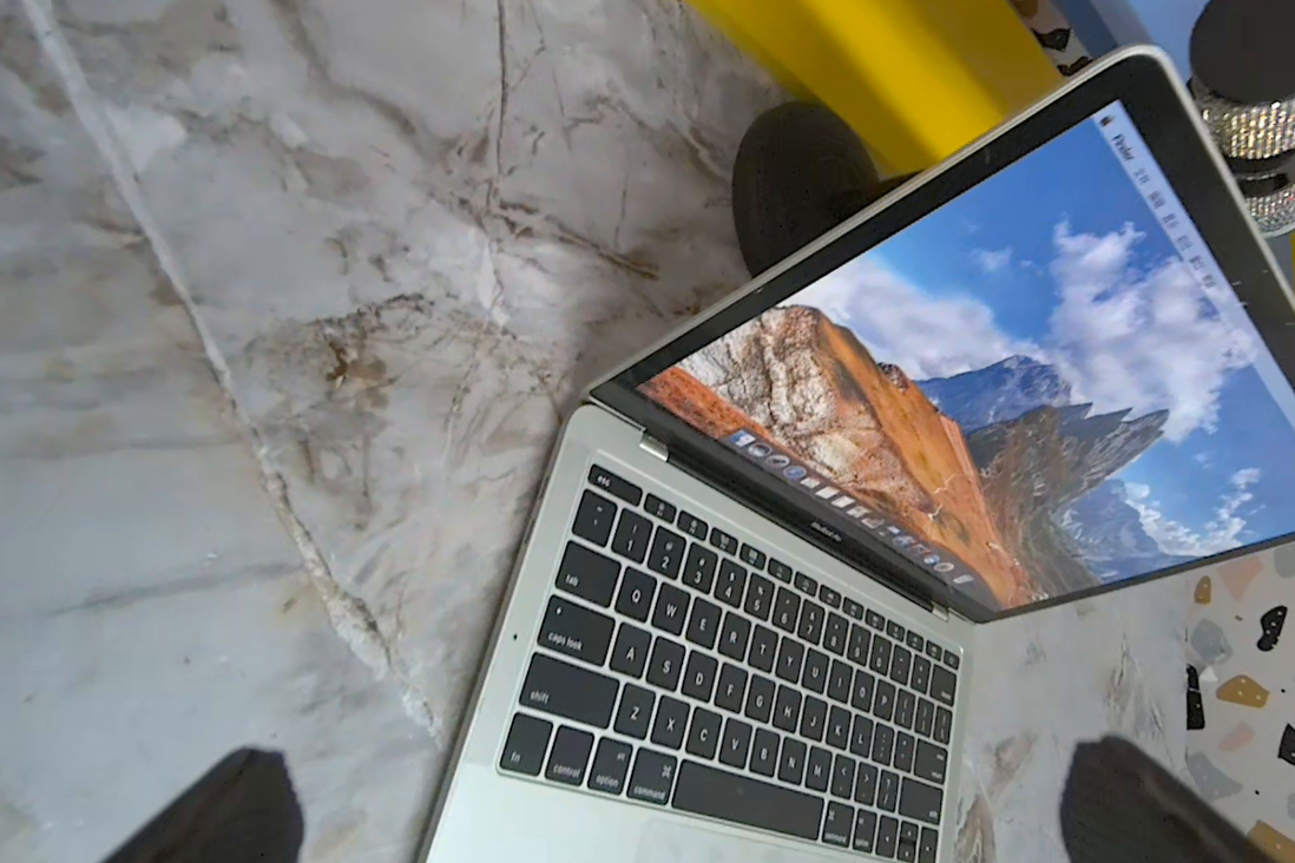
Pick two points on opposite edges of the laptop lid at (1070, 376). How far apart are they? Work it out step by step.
Physical size ≈ 21.1 cm
Opposite edges: (786, 525), (1275, 269)
Size in pixels = sqrt((1275 - 786)^2 + (525 - 269)^2) = 552 px
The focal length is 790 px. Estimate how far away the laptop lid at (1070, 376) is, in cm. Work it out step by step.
Distance = focal length * physical size / size in pixels = 790 * 21.1 / 552 = 30.2 cm
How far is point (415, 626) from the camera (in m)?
0.255
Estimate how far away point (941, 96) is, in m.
0.510
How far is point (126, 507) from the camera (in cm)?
20.7
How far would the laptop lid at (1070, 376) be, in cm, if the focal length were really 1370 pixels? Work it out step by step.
Distance = focal length * physical size / size in pixels = 1370 * 21.1 / 552 = 52.4 cm
